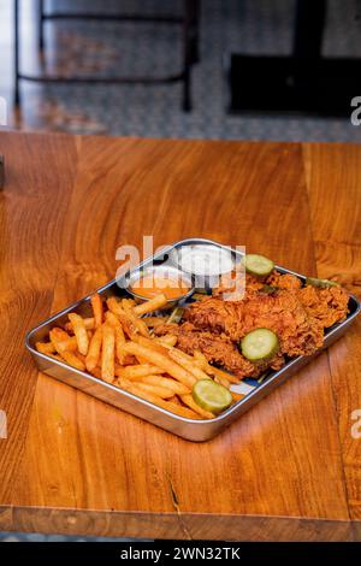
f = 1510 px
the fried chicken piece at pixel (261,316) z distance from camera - 142 cm
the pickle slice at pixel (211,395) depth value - 132 cm
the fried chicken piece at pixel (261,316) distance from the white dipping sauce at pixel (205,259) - 17 cm
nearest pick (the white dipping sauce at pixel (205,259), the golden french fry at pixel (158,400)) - The golden french fry
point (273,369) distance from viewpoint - 139 cm
